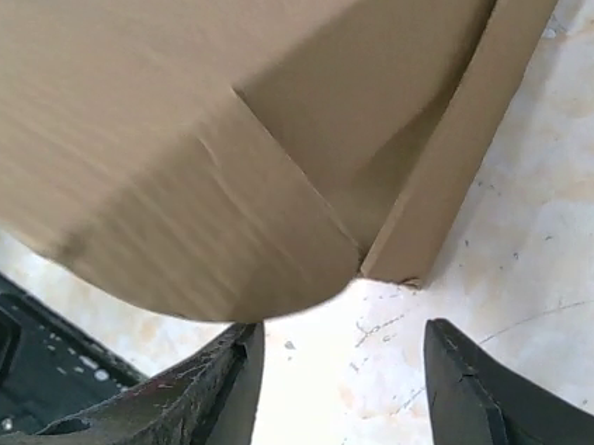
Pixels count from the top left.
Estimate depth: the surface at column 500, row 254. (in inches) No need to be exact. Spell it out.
Ten inches.
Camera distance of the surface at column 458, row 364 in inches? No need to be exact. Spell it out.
Four inches.
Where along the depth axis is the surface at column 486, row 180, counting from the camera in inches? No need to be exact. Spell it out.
Ten inches.
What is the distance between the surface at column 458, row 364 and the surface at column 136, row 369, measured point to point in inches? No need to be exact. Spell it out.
Twelve inches.
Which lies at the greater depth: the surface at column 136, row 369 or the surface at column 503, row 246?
The surface at column 136, row 369.
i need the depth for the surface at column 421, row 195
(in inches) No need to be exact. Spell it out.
Nine inches.
